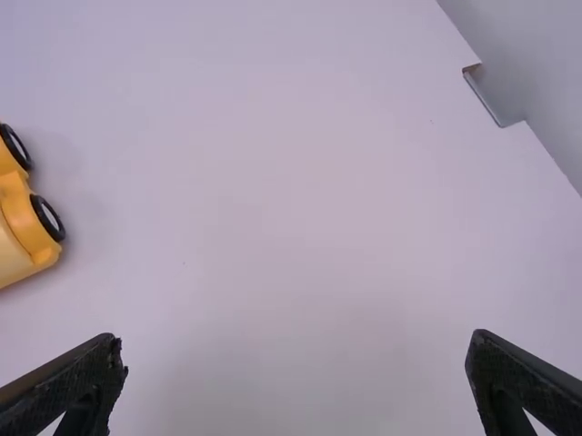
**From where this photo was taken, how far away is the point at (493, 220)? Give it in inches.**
10.4 in, roughly.

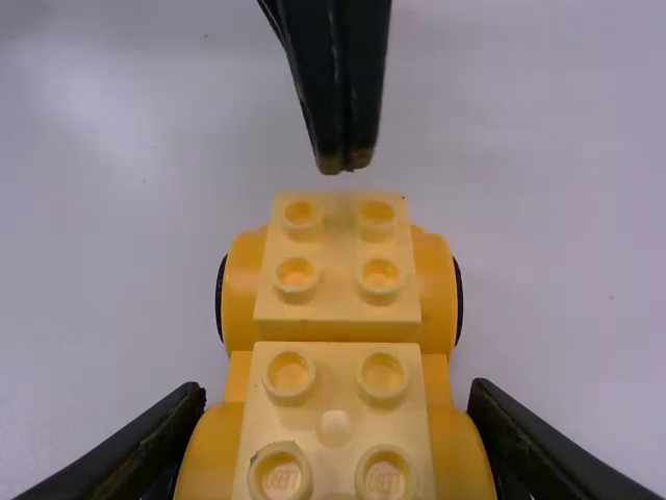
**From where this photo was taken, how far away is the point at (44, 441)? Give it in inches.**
4.2 in, roughly.

